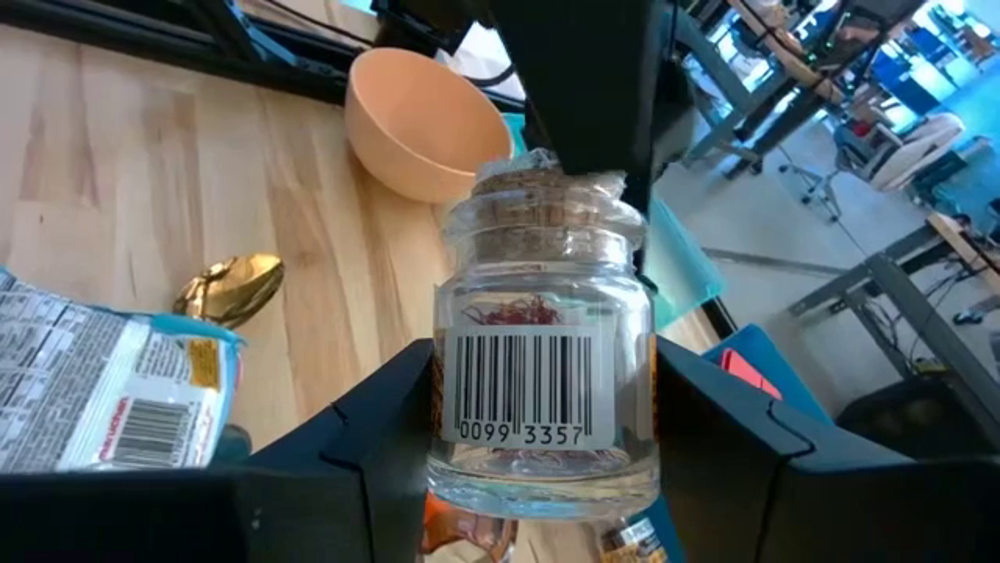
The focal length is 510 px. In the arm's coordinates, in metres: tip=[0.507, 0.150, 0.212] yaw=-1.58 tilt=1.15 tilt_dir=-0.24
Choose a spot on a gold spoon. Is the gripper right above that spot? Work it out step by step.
Gold spoon: pixel (227, 290)
Going straight down, the gripper lands at: (547, 363)
Offset right in the image ~ -0.090 m
Offset up in the image ~ 0.130 m
Image right, in the arm's axes = (cos(yaw), sin(yaw)) = (cos(-1.58), sin(-1.58)) = (-0.009, -1.000)
Image up, in the arm's axes = (-sin(yaw), cos(yaw)) = (1.000, -0.009)
Move = offset right * image right + offset up * image up = -0.090 * (-0.009, -1.000) + 0.130 * (1.000, -0.009) = (0.131, 0.089) m
New position = tip + move = (0.507, 0.150) + (0.131, 0.089) = (0.638, 0.239) m
Distance to move = sqrt(0.131**2 + 0.089**2) = 0.158 m
Lined up (within 0.02 m)? 0.158 >= 0.02, so no
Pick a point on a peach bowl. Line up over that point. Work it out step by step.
Peach bowl: pixel (430, 121)
Going straight down, the gripper lands at: (547, 363)
Offset right in the image ~ 0.008 m (as if seen from straight overhead; perspective puts the point's pixel left of the landing spot)
Offset up in the image ~ 0.376 m
Image right, in the arm's axes = (cos(yaw), sin(yaw)) = (cos(-1.58), sin(-1.58)) = (-0.009, -1.000)
Image up, in the arm's axes = (-sin(yaw), cos(yaw)) = (1.000, -0.009)
Move = offset right * image right + offset up * image up = 0.008 * (-0.009, -1.000) + 0.376 * (1.000, -0.009) = (0.376, -0.011) m
New position = tip + move = (0.507, 0.150) + (0.376, -0.011) = (0.883, 0.139) m
Distance to move = sqrt(0.376**2 + (-0.011)**2) = 0.376 m
Lined up already (within 0.02 m)? 0.376 >= 0.02, so no
